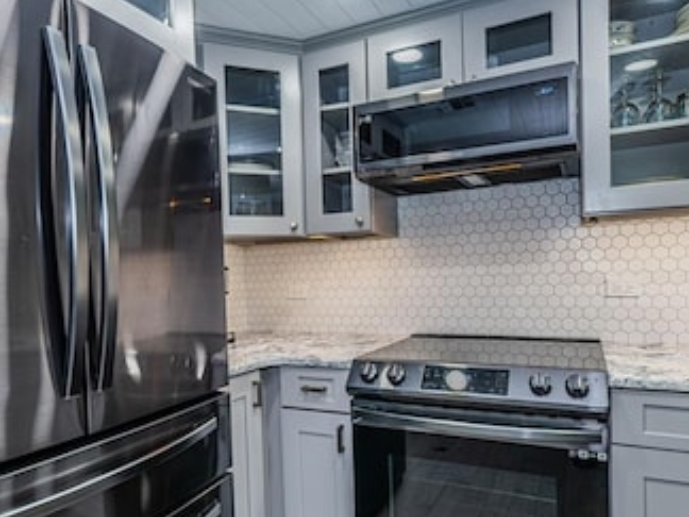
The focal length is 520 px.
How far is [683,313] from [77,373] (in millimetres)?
2064

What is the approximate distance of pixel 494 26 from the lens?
2043 millimetres

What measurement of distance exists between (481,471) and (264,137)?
1.70m

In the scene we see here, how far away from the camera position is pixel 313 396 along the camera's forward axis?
1.96 metres

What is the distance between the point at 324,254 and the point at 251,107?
78cm

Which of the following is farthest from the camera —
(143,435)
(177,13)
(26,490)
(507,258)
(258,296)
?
(258,296)

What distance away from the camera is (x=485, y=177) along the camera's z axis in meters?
2.11

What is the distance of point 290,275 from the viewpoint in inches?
111

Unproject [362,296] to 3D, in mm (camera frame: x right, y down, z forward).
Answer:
(101, 202, 2616)

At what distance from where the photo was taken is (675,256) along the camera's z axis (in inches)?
77.8

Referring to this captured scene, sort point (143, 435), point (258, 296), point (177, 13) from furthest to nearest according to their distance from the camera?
1. point (258, 296)
2. point (177, 13)
3. point (143, 435)

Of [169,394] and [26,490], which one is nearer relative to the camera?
[26,490]

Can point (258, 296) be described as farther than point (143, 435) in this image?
Yes

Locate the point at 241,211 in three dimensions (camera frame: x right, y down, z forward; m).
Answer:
(-0.45, -0.20, 2.37)

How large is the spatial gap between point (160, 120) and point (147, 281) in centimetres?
41

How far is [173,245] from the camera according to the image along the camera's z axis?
55.3 inches

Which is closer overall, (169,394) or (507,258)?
(169,394)

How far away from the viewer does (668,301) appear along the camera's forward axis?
1981 millimetres

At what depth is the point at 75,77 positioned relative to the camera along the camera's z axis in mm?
1171

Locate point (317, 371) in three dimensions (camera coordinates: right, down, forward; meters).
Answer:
(-0.09, 0.43, 1.95)

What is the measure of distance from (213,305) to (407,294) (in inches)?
45.9

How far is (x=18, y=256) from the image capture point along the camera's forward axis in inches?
41.1

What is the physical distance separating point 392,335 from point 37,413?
5.50 ft
